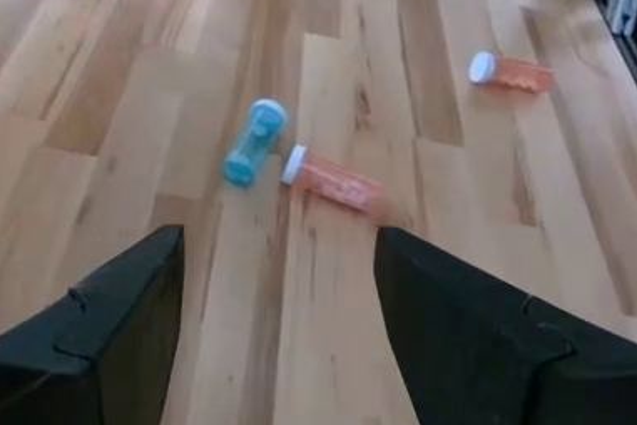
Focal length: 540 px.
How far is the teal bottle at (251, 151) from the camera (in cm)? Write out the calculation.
Real span ~ 6.7 cm
Endpoints: (236, 185), (275, 101)
Apparent span = sqrt((275 - 236)**2 + (185 - 101)**2) = 93 px
Distance = focal length * real span / apparent span = 540 * 6.7 / 93 = 38.9 cm
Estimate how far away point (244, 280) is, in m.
0.323
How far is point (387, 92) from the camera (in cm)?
44.3
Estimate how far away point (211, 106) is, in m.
0.405
